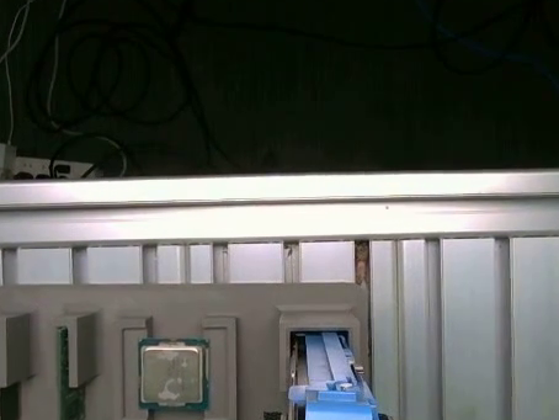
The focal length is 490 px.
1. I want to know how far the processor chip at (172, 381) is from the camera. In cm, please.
25.4
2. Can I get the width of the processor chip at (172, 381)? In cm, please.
3.4
